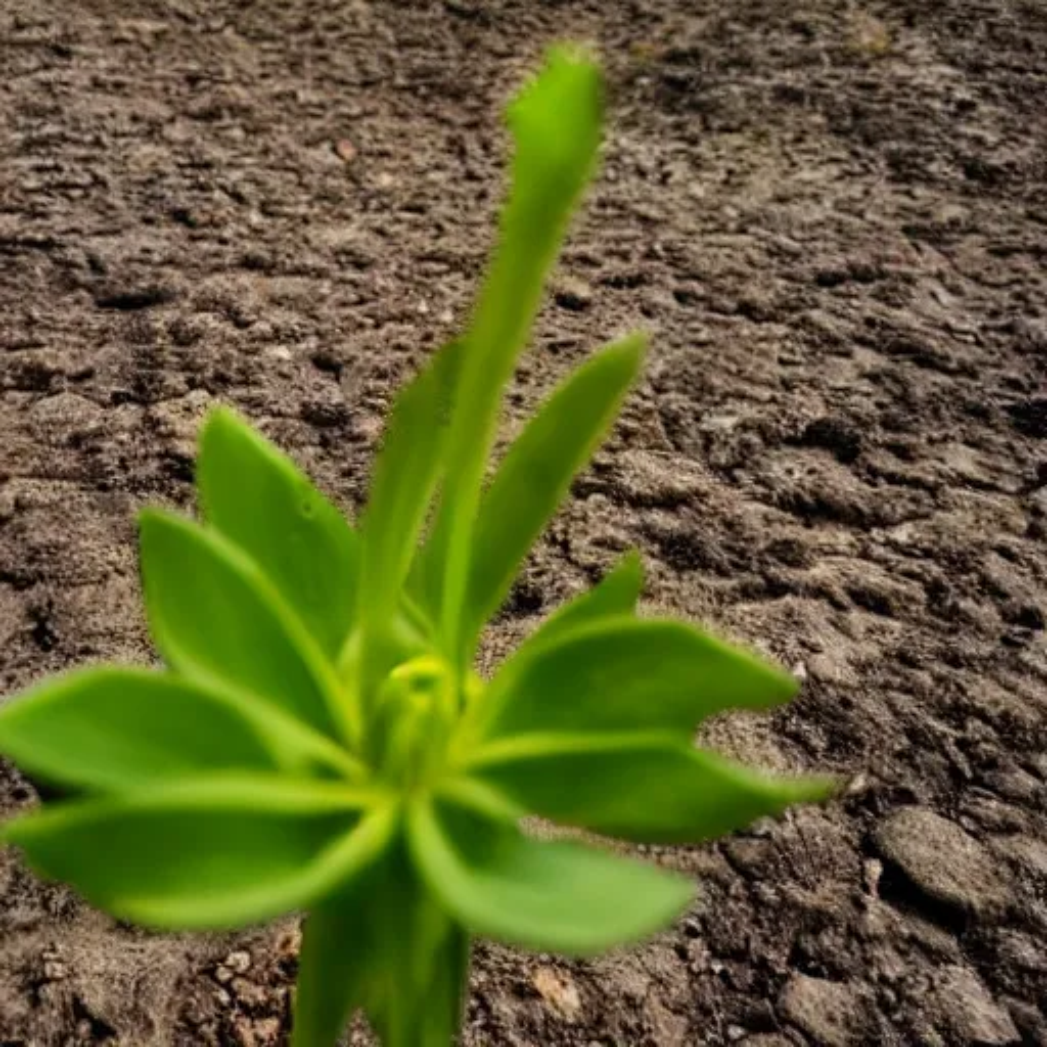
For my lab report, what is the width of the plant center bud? around 0.9 centimetres
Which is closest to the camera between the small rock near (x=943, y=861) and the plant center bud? the plant center bud
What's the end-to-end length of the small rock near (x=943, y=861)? around 2.5 centimetres
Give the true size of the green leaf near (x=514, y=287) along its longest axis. around 6.4 centimetres
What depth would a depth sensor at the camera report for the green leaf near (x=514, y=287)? around 20.5 centimetres
